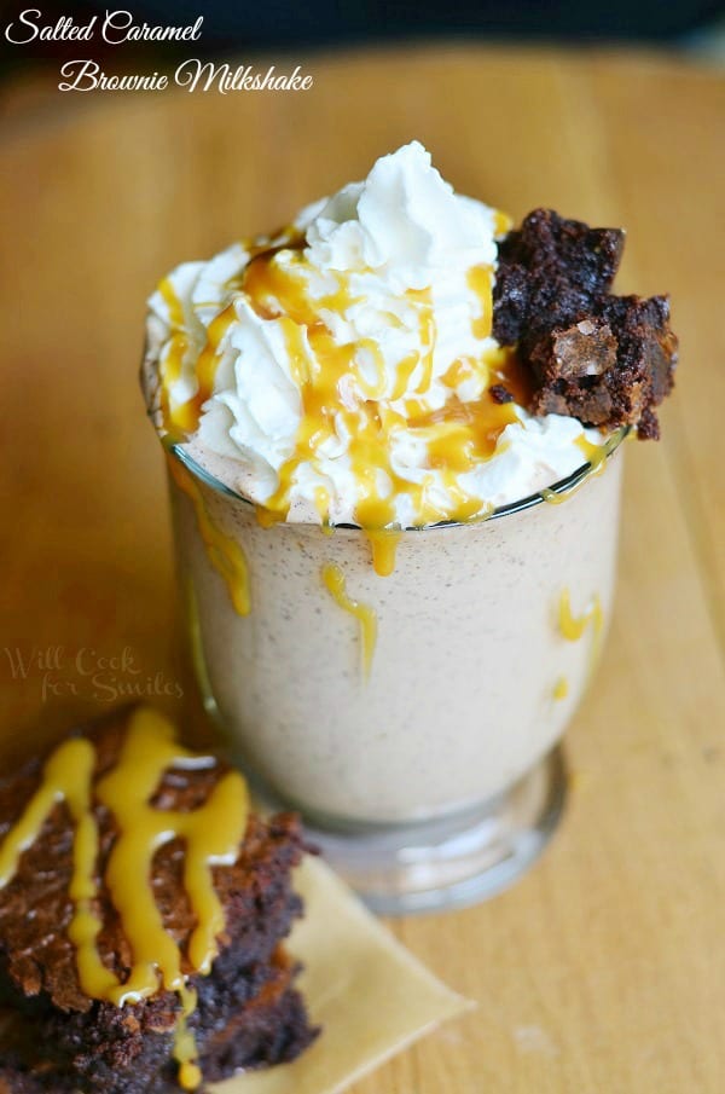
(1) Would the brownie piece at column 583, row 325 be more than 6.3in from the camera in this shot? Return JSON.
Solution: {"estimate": true}
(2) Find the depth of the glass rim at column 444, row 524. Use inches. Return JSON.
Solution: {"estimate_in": 14.5}
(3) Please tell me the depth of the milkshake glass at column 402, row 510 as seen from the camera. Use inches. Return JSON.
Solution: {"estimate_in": 14.4}
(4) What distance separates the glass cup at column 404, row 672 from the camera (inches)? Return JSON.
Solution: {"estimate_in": 15.7}
